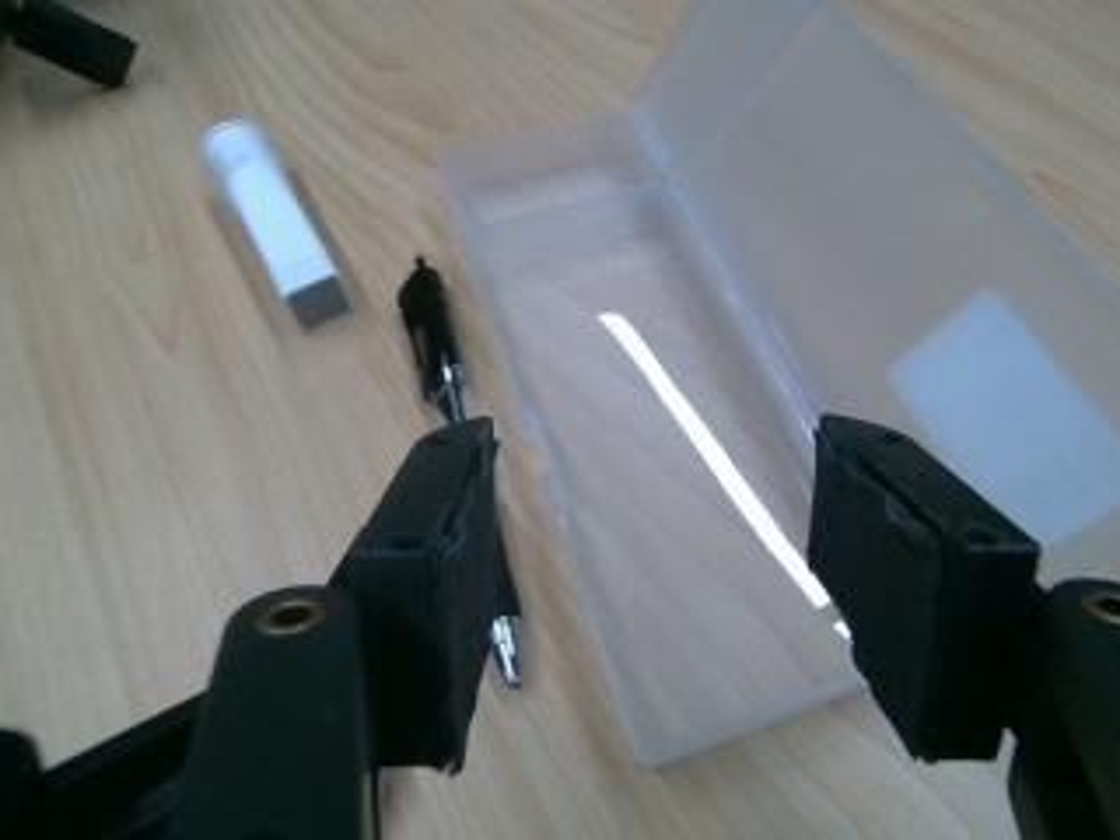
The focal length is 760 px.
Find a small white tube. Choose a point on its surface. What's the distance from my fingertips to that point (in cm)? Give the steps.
Where the fingertips would meet: at (650, 464), depth: about 11.2 cm
Small white tube: at (250, 169), depth: about 26.4 cm
Ahead = object depth - fingertip depth = 26.4 - 11.2 = 15.2 cm
Right of the fingertips: about -12.7 cm
Down from the fingertips: about -9.4 cm
Total distance = sqrt(ahead^2 + right^2 + down^2) = sqrt(15.2^2 + (-12.7)^2 + (-9.4)^2) = 21.9 cm
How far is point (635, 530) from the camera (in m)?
0.209
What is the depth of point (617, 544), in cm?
20.7
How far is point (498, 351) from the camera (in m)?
0.246
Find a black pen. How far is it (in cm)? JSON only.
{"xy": [425, 295], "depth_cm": 24.7}
